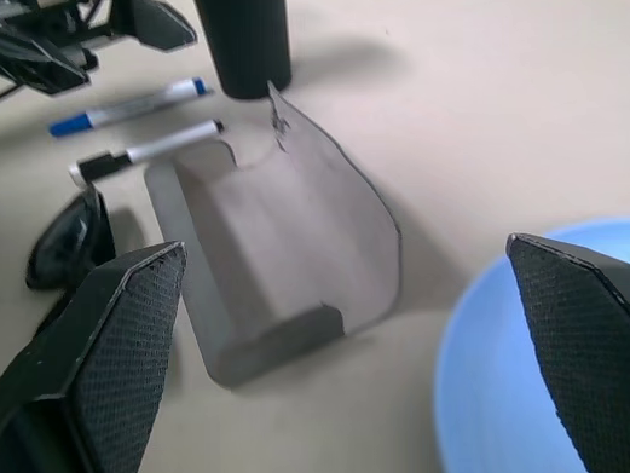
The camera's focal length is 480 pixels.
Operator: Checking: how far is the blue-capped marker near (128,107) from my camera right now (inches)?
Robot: 15.7 in or so.
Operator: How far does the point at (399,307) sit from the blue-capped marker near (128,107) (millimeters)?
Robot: About 299 mm.
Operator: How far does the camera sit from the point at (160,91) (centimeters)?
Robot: The camera is 41.3 cm from the point at (160,91).
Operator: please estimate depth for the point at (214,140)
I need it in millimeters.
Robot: It's roughly 332 mm from the lens.
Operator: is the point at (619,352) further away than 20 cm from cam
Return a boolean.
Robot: False
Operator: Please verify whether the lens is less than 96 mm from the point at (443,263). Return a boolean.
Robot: False
